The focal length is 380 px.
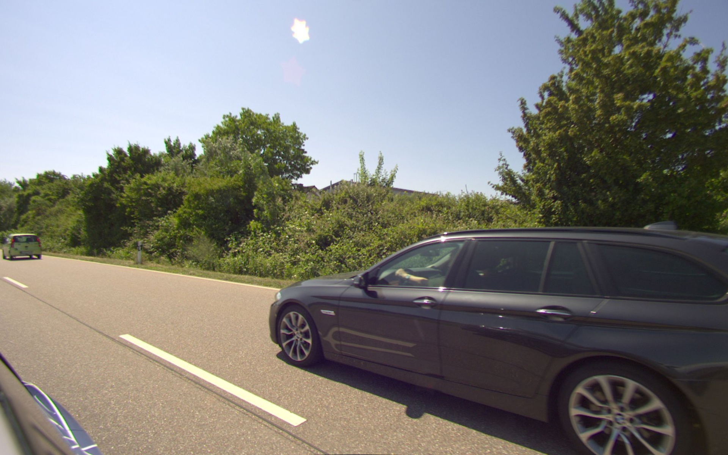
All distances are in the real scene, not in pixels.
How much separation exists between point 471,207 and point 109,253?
963 inches

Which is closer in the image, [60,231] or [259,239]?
[259,239]

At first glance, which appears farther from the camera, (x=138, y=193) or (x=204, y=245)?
(x=138, y=193)

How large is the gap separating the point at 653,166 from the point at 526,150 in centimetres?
280

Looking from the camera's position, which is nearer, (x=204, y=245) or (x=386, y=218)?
(x=386, y=218)

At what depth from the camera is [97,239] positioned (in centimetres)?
2925

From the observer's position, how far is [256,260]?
580 inches

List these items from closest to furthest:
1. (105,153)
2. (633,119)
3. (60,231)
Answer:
(633,119)
(105,153)
(60,231)

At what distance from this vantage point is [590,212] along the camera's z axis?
8.51 metres

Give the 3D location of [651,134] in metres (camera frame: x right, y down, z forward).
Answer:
(6.36, -1.93, 8.21)

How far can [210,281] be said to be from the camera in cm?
1176

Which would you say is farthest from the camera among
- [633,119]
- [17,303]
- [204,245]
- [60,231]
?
[60,231]

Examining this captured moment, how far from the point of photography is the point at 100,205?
28.9 metres

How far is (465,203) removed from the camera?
14.1 metres

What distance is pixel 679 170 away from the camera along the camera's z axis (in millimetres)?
8104

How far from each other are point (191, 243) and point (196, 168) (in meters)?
12.5

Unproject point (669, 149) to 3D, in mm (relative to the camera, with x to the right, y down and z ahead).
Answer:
(6704, -1606, 8139)

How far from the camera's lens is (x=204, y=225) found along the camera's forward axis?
18.9m

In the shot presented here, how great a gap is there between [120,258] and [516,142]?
75.8 feet

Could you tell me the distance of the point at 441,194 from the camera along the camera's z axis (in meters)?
16.2

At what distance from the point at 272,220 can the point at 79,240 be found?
25.5 metres

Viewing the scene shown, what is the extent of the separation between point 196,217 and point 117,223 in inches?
481

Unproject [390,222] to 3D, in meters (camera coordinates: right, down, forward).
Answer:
(1.20, -0.13, 14.03)
